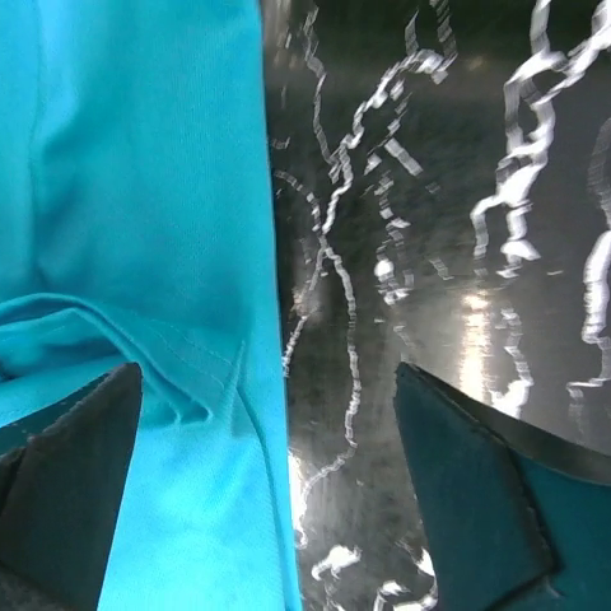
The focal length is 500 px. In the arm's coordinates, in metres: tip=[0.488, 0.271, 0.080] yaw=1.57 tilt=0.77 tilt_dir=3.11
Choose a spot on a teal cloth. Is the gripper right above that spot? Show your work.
Teal cloth: at (66, 200)
Spot straight below the gripper: (263, 347)
Offset right in the picture ≈ -0.072 m
Offset up in the picture ≈ 0.057 m
Picture right, in the arm's axes = (cos(yaw), sin(yaw)) = (cos(1.57), sin(1.57)) = (0.001, 1.000)
Picture up, in the arm's axes = (-sin(yaw), cos(yaw)) = (-1.000, 0.001)
Move = offset right * picture right + offset up * picture up = -0.072 * (0.001, 1.000) + 0.057 * (-1.000, 0.001) = (-0.057, -0.072) m
New position = tip + move = (0.488, 0.271) + (-0.057, -0.072) = (0.431, 0.199) m
Distance to move = sqrt((-0.057)^2 + (-0.072)^2) = 0.092 m
Lined up (within 0.02 m)? 0.092 >= 0.02, so no
